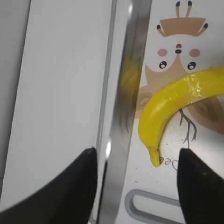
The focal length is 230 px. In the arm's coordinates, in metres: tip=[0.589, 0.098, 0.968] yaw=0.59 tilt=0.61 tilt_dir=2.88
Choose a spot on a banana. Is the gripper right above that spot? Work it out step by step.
Banana: at (201, 93)
Going straight down, the gripper lands at: (197, 143)
Offset right in the image ≈ 0.010 m
Offset up in the image ≈ 0.060 m
Image right, in the arm's axes = (cos(yaw), sin(yaw)) = (cos(0.59), sin(0.59)) = (0.831, 0.556)
Image up, in the arm's axes = (-sin(yaw), cos(yaw)) = (-0.556, 0.831)
Move = offset right · image right + offset up · image up = 0.010 · (0.831, 0.556) + 0.060 · (-0.556, 0.831) = (-0.025, 0.055) m
Goal = tip + move = (0.589, 0.098) + (-0.025, 0.055) = (0.564, 0.153) m
Distance to move = √((-0.025)² + 0.055²) = 0.060 m
Lined up (within 0.02 m)? 0.060 ≥ 0.02, so no
